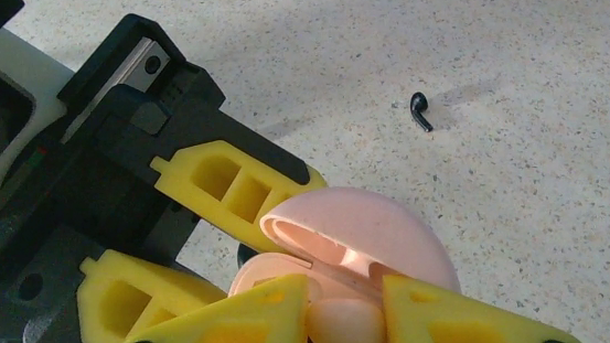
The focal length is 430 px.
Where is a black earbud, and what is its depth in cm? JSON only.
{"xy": [419, 104], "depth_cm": 33.8}
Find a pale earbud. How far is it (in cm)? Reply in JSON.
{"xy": [345, 327], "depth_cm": 8.4}
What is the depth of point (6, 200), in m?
0.107
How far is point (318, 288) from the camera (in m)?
0.094
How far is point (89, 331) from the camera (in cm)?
9.6
